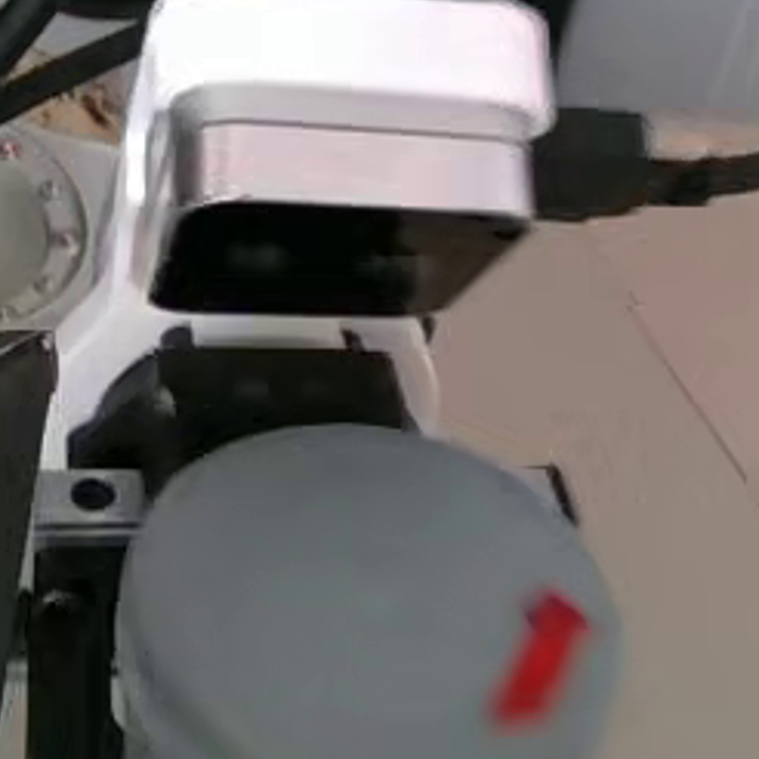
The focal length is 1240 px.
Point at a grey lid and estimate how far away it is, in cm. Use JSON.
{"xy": [334, 581], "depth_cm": 11.5}
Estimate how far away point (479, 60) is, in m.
0.129
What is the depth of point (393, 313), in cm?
16.7
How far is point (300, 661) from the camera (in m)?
0.107
